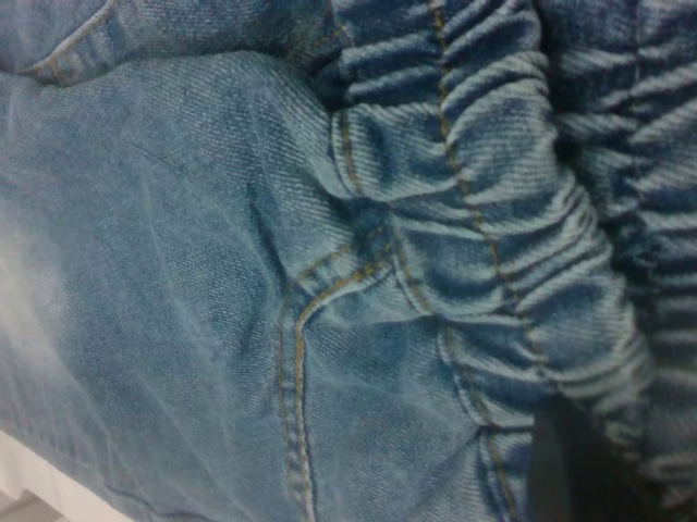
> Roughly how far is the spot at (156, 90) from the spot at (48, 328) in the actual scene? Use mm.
about 165 mm
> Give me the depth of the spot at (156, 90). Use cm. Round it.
about 16 cm
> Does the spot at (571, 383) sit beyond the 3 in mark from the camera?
yep
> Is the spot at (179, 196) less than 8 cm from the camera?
nope
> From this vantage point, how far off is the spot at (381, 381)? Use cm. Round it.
about 15 cm
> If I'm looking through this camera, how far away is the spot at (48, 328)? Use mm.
about 284 mm
